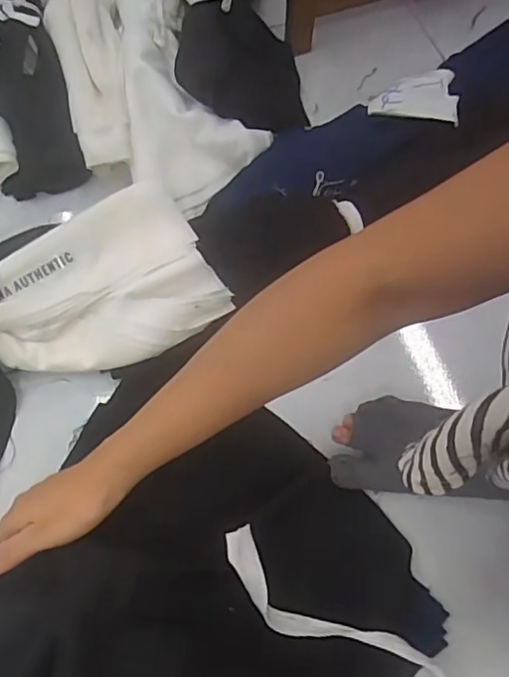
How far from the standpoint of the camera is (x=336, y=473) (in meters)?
0.531

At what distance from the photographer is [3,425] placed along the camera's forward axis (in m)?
0.563

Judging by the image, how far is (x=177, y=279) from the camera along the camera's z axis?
569 millimetres

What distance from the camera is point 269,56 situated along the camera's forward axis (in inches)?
28.12

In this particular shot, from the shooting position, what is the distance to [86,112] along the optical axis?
649 millimetres

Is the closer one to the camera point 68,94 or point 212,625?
point 212,625

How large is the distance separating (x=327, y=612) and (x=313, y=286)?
0.998 ft

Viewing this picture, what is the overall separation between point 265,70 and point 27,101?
0.292 meters

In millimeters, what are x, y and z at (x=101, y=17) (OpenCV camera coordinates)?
(-196, -413, 722)

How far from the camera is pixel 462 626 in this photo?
1.634 ft

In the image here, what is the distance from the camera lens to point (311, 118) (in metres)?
0.726

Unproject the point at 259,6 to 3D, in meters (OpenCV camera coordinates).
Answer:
(0.007, -0.478, 0.821)

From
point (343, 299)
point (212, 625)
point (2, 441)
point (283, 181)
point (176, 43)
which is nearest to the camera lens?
point (343, 299)

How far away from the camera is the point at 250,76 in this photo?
71.9 cm

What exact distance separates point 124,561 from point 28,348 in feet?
0.821

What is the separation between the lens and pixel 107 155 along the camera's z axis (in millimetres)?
638

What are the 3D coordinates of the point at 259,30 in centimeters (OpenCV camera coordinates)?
(0.6, -38.3, 70.9)

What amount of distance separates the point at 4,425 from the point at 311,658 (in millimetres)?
353

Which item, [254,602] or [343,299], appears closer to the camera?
[343,299]

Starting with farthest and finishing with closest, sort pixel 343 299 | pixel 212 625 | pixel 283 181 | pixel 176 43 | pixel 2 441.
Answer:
pixel 176 43 > pixel 283 181 > pixel 2 441 > pixel 212 625 > pixel 343 299

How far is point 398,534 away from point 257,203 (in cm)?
35.4

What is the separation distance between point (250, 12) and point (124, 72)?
0.621 ft
